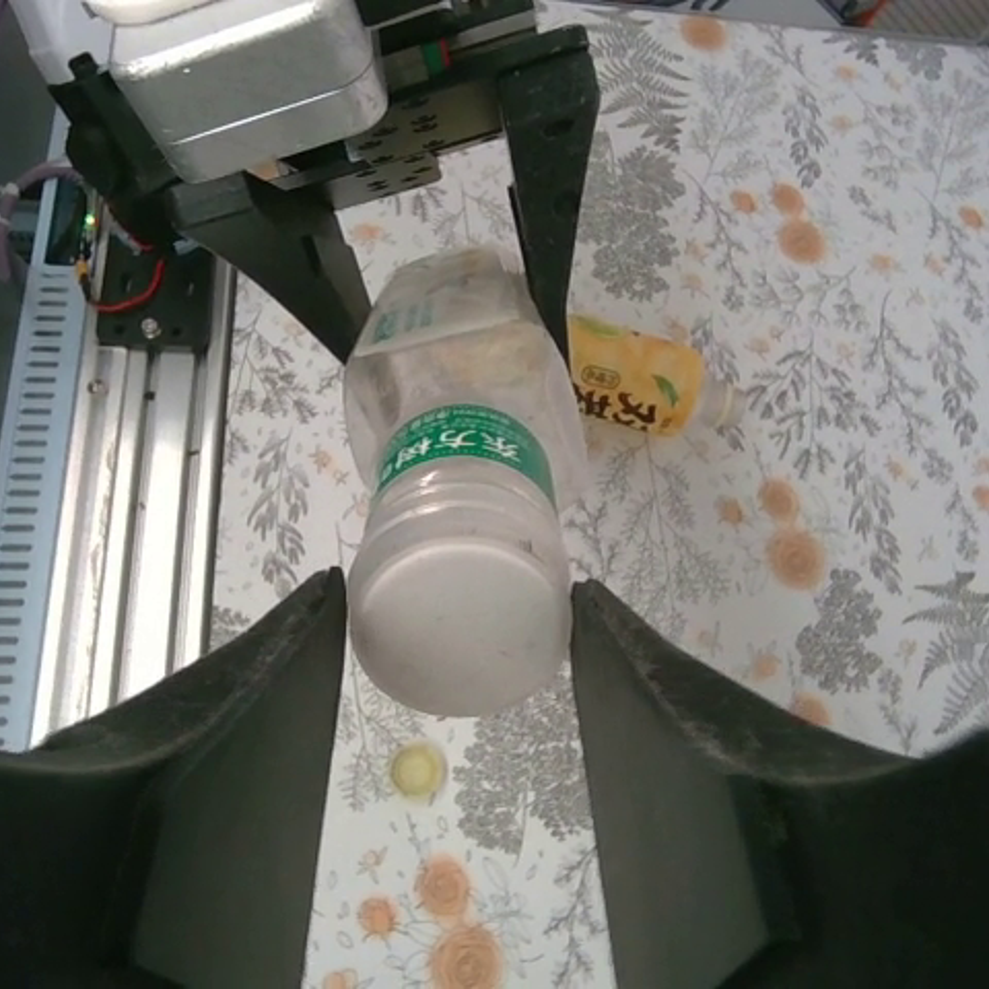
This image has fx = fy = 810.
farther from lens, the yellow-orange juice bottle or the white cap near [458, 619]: The yellow-orange juice bottle
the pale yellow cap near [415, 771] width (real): 0.032 m
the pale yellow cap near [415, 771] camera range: 0.468 m
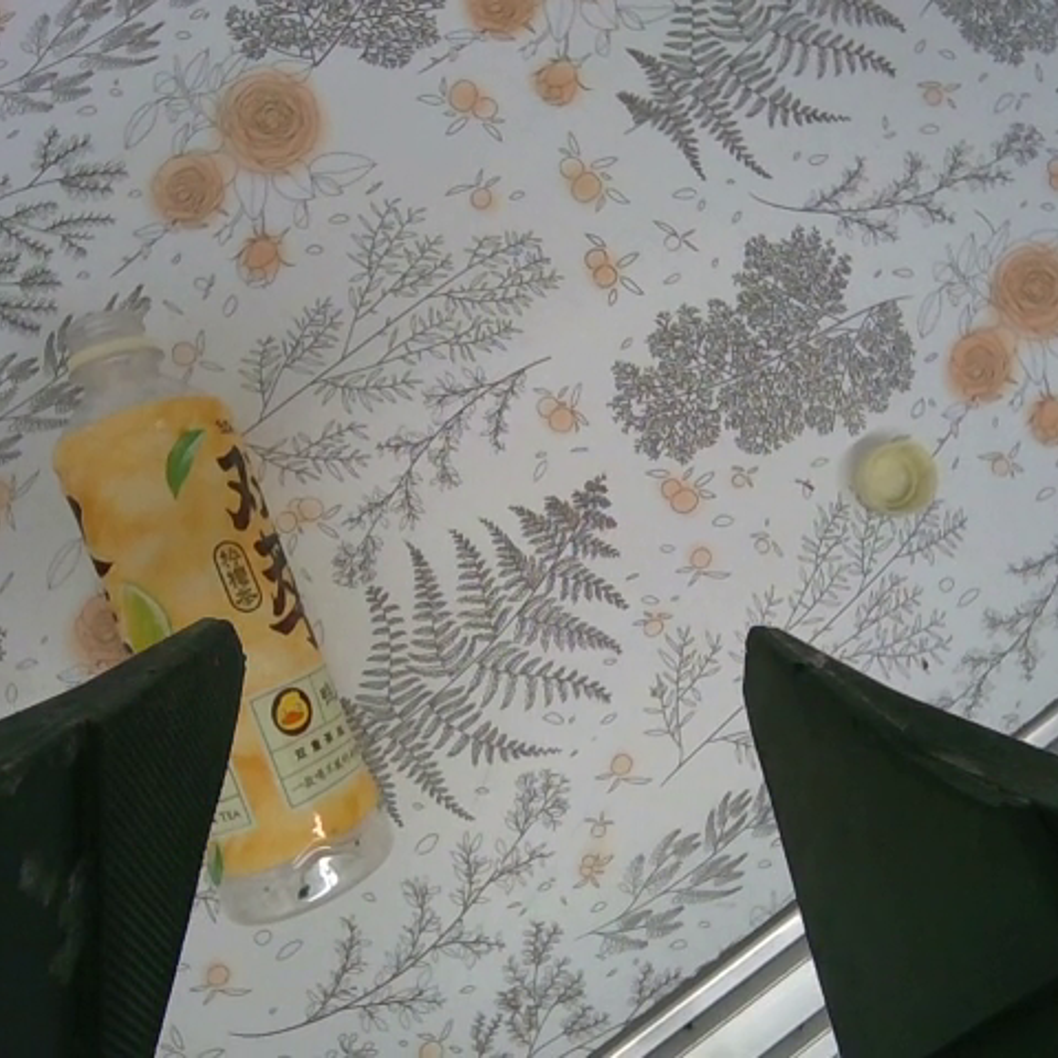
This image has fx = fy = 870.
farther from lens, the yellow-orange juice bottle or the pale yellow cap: The pale yellow cap
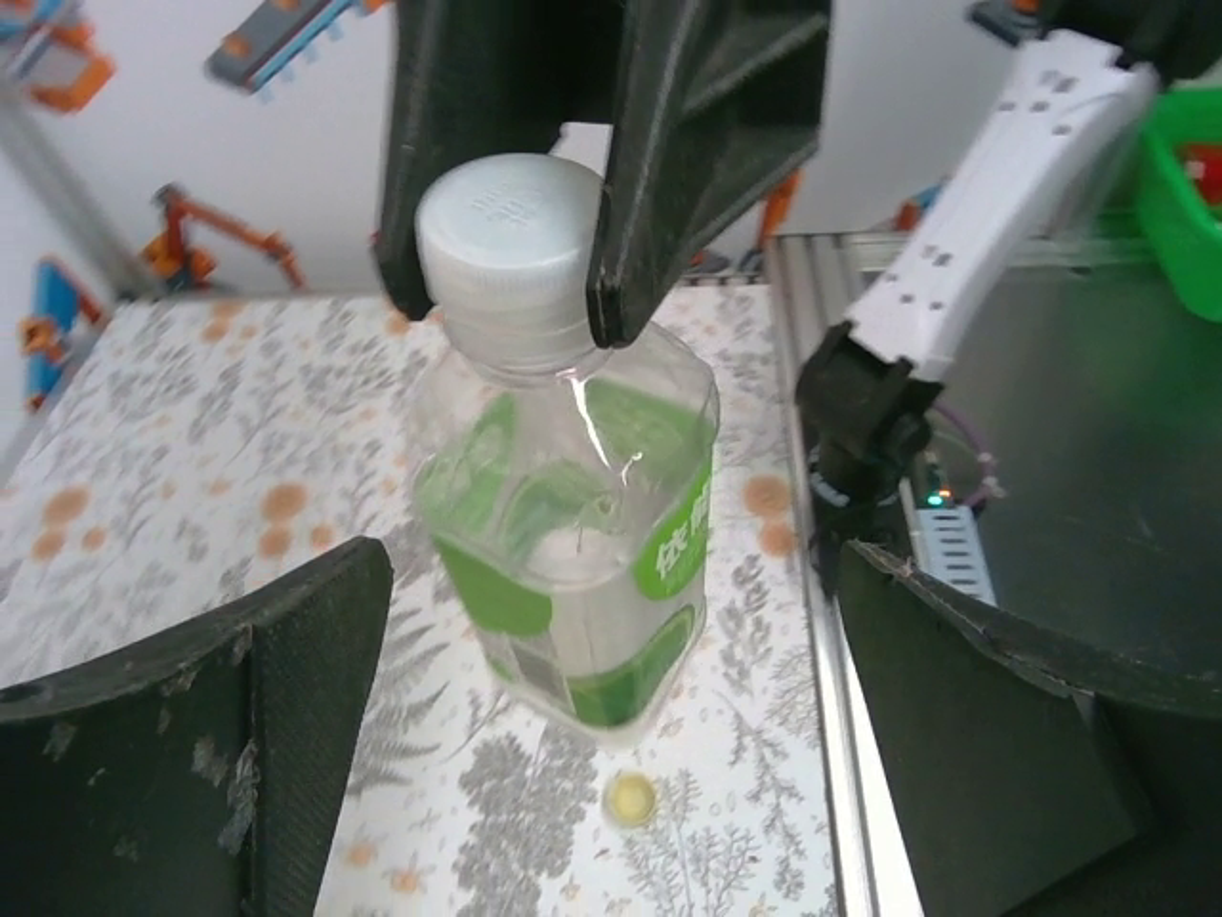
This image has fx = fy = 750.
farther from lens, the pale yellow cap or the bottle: The pale yellow cap
